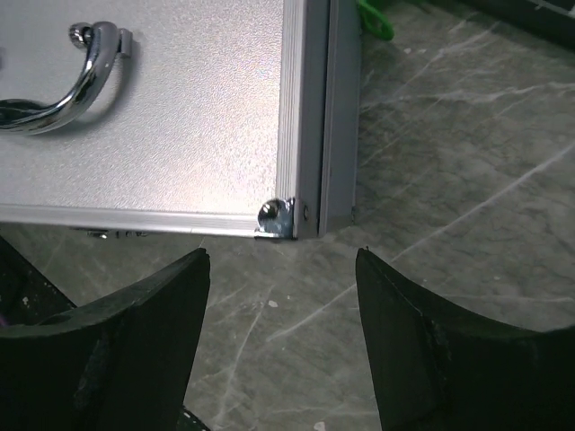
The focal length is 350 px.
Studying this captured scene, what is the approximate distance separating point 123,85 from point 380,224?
196 millimetres

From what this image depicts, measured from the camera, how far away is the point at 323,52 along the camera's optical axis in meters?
0.146

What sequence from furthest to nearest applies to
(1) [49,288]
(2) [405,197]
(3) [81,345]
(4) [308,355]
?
(1) [49,288], (4) [308,355], (2) [405,197], (3) [81,345]

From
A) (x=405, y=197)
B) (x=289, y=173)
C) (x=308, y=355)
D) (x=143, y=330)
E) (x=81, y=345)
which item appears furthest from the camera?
(x=308, y=355)

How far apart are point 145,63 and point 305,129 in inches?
2.88

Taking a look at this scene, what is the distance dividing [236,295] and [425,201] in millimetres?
175

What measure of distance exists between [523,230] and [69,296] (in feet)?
1.378

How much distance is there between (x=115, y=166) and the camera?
0.148 meters

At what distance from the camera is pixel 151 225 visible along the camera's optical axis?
14.2 cm

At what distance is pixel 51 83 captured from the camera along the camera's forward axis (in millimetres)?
158

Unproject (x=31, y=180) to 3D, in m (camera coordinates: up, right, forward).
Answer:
(0.016, -0.121, 0.162)

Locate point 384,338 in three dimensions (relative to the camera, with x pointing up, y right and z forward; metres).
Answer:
(-0.036, 0.026, 0.103)

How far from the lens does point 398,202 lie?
26.8 cm

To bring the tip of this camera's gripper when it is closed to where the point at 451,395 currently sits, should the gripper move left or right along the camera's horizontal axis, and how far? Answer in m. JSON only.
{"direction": "right", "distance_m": 0.033}

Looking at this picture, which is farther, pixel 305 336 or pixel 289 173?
pixel 305 336

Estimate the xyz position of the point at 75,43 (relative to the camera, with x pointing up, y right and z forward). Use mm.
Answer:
(67, -87, 138)

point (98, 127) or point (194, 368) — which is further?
point (194, 368)

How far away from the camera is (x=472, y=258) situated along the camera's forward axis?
0.830 ft

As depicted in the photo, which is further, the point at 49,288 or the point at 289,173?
the point at 49,288

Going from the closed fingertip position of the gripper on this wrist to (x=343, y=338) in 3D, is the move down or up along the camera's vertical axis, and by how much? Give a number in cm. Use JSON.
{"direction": "down", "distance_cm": 8.1}

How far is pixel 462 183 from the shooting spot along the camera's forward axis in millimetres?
255

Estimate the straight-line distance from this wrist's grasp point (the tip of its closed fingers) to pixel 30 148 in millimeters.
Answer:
128

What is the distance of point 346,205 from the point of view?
0.765 feet

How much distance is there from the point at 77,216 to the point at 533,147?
0.913ft

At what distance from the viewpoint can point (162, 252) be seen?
1.086 ft

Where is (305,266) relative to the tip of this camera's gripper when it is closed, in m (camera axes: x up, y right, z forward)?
(-0.025, 0.015, 0.141)

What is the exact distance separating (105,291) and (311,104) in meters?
0.316
